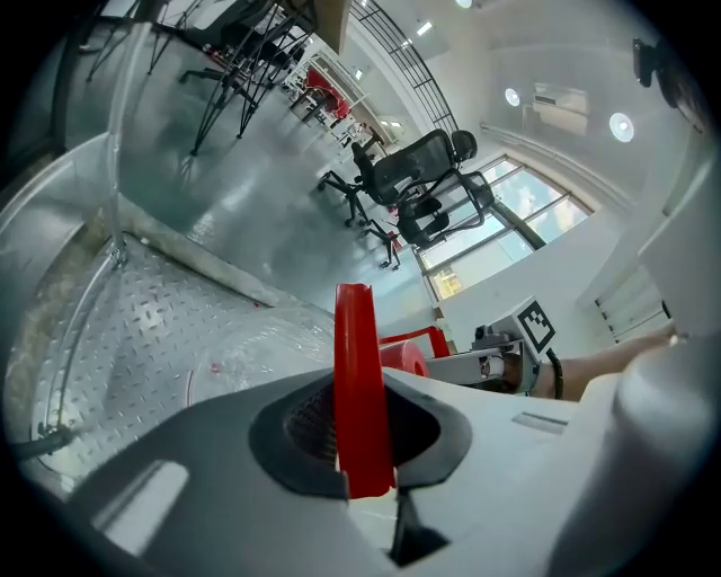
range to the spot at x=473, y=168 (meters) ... 4.11
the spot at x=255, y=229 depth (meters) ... 0.56
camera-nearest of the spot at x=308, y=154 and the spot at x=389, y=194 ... spot at x=389, y=194
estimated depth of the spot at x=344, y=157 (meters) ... 3.13
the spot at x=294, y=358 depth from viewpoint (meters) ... 0.58
